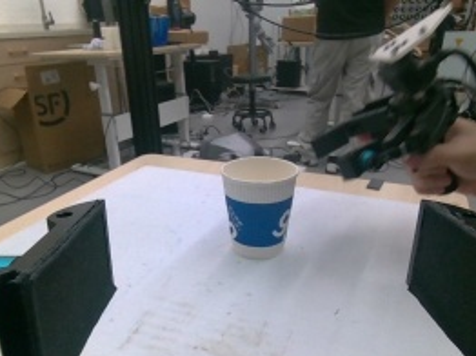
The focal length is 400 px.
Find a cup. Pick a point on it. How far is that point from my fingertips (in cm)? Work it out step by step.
Where the fingertips would meet: at (259, 243), depth ≈ 11.4 cm
Cup: at (269, 207), depth ≈ 38.8 cm
Forward = object depth − fingertip depth = 38.8 − 11.4 = 27.4 cm
Right of the fingertips ≈ 3.4 cm
Down from the fingertips ≈ -1.7 cm
Total distance = √(forward² + right² + down²) = √(27.4² + 3.4² + (-1.7)²) = 27.7 cm
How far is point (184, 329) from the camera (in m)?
0.328
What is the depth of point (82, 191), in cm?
61.7
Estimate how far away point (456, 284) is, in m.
0.084
